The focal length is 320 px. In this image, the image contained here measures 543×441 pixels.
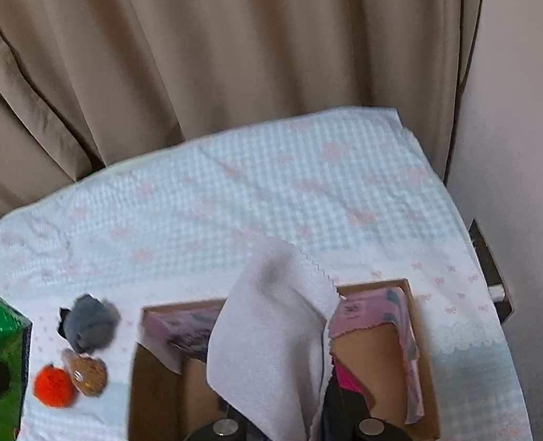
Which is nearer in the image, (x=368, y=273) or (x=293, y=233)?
(x=368, y=273)

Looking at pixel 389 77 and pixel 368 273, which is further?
pixel 389 77

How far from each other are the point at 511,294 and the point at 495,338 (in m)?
0.26

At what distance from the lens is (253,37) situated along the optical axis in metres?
0.62

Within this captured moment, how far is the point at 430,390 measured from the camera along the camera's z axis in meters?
0.23

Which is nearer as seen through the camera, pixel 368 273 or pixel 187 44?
pixel 368 273

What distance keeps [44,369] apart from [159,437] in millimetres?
266

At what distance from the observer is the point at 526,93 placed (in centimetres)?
38.3

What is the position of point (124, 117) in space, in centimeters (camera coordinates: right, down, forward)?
(-38.9, -28.8, 76.2)

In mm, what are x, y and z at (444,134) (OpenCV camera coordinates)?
(427, -238, 712)

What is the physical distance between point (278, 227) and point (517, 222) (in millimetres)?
450

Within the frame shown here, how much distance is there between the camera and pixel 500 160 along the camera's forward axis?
51.5cm

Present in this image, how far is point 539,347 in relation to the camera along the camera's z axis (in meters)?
0.38

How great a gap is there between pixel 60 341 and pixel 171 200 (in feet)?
1.17

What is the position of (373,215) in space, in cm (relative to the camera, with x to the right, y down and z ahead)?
(16.1, -1.2, 49.6)

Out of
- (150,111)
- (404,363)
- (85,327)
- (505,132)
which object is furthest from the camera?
(150,111)

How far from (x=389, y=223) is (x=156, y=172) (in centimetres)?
48.1

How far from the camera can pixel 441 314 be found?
1.188ft

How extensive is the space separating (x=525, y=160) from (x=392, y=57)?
15.84 inches

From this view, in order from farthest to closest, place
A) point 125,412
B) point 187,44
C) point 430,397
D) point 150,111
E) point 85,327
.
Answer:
point 150,111
point 187,44
point 85,327
point 125,412
point 430,397

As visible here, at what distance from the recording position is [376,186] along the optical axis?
536 millimetres

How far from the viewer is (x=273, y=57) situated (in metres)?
0.67

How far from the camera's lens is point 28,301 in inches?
22.68
